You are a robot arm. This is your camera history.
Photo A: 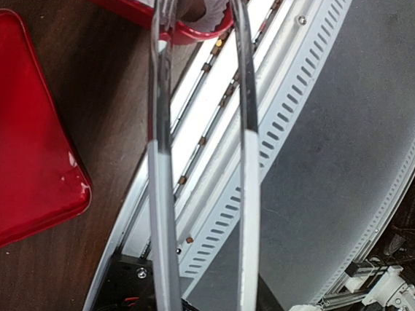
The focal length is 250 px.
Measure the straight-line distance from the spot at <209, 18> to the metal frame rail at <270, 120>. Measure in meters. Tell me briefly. Looks like 0.118 m.
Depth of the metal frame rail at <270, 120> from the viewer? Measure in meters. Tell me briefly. Around 0.237 m.
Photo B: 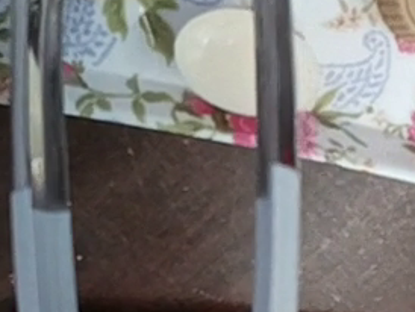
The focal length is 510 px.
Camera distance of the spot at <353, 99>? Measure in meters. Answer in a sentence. Its depth is about 0.152 m.
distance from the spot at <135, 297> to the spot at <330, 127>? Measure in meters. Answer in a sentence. I'd say 0.090 m.
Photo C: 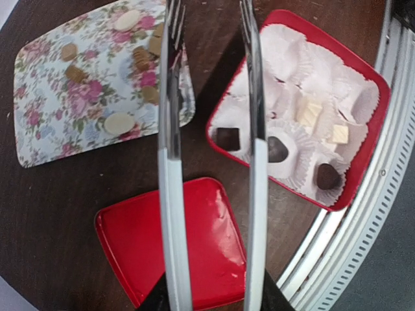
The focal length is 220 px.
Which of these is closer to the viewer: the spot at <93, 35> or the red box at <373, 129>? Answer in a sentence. The nearer one is the red box at <373, 129>.
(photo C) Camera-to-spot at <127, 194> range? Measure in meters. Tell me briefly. 0.272 m.
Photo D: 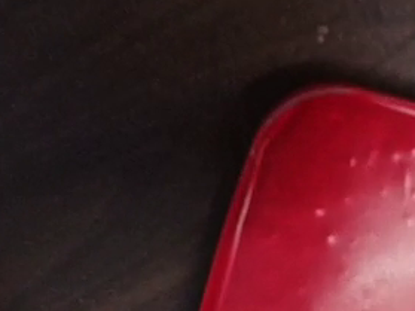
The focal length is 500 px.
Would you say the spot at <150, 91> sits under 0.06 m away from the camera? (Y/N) N
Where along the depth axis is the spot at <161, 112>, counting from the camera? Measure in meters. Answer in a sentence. It's 0.146 m away.
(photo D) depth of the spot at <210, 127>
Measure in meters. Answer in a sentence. The depth is 0.146 m.
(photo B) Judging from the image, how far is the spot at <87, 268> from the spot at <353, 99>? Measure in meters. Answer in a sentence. They're about 0.106 m apart.
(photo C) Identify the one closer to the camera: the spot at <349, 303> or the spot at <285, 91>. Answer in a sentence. The spot at <285, 91> is closer to the camera.
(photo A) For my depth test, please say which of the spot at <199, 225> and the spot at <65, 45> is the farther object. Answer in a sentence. I'd go with the spot at <199, 225>.
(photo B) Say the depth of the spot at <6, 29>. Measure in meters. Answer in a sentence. It's about 0.146 m away.
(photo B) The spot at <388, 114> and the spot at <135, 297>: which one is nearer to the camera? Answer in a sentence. I'd say the spot at <388, 114>.
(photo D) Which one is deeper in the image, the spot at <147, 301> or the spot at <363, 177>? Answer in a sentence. The spot at <147, 301>, it's more distant.
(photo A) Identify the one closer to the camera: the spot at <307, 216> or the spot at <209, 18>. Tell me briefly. Should be the spot at <209, 18>.
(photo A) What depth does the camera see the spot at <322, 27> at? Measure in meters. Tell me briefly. 0.220 m or so.
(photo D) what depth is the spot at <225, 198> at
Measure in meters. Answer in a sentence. The camera is 0.151 m from the spot at <225, 198>.
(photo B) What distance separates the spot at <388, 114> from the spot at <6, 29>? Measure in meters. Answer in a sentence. It comes to 0.120 m.
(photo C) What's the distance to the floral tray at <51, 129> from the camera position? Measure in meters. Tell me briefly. Somewhere near 0.264 m.
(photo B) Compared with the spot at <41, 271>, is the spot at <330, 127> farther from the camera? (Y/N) Y
